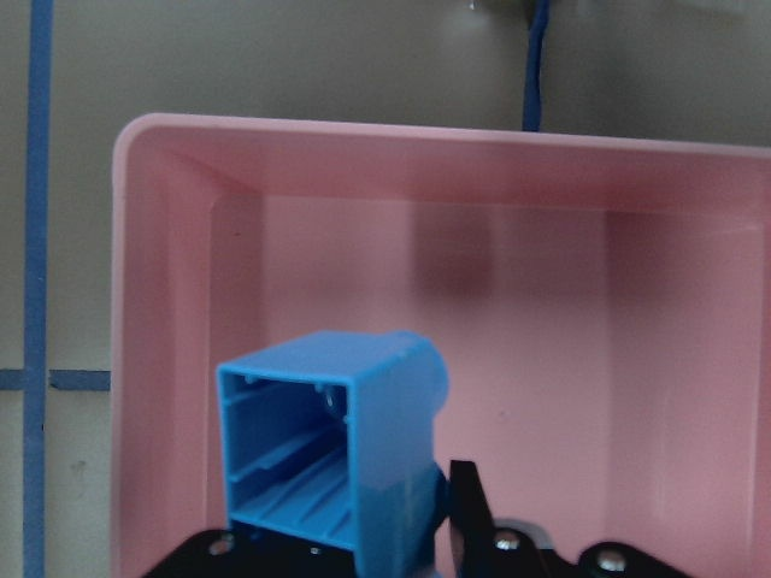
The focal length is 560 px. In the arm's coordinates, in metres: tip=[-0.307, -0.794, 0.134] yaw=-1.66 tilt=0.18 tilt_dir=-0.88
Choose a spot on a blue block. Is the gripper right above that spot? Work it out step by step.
Blue block: pixel (330, 452)
Spot straight below the gripper: (432, 491)
Offset right in the picture ≈ -0.028 m
Offset up in the picture ≈ 0.008 m
Picture right, in the arm's axes = (cos(yaw), sin(yaw)) = (cos(-1.66), sin(-1.66)) = (-0.089, -0.996)
Picture up, in the arm's axes = (-sin(yaw), cos(yaw)) = (0.996, -0.089)
Move = offset right · picture right + offset up · picture up = -0.028 · (-0.089, -0.996) + 0.008 · (0.996, -0.089) = (0.010, 0.027) m
Target = tip + move = (-0.307, -0.794) + (0.010, 0.027) = (-0.297, -0.767) m
Length of the move = √(0.010² + 0.027²) = 0.029 m
Lined up (within 0.02 m)? 0.029 ≥ 0.02, so no
